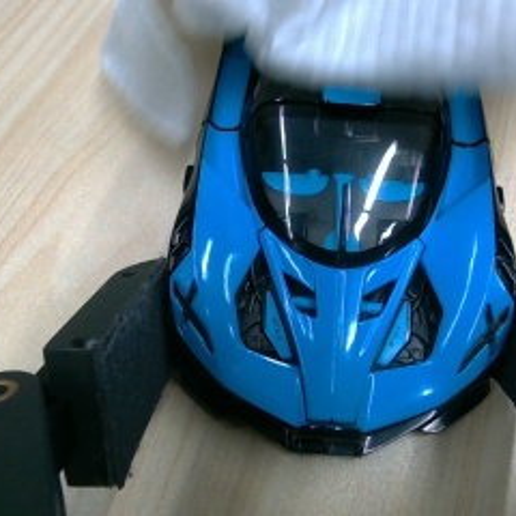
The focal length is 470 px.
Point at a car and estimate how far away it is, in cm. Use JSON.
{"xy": [342, 259], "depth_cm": 7.9}
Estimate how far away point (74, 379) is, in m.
0.06
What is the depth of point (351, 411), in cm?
7.4
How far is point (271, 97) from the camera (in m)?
0.09
